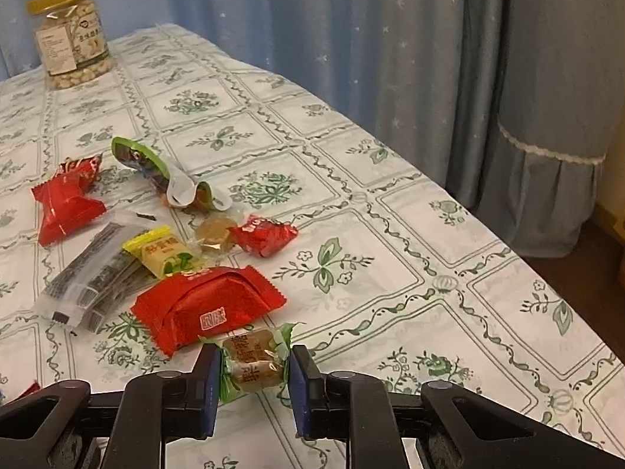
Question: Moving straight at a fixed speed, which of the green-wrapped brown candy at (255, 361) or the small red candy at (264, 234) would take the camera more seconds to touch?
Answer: the small red candy

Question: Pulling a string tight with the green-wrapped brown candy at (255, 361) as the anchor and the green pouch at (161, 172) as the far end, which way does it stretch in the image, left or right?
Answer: left

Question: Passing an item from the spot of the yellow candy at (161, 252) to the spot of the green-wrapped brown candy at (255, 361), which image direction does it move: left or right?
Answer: right

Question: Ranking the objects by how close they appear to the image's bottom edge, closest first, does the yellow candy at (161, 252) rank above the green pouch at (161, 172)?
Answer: yes

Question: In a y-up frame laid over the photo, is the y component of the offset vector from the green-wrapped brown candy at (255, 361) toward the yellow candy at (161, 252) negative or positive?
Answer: positive

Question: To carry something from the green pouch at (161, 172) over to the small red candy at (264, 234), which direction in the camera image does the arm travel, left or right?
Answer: right

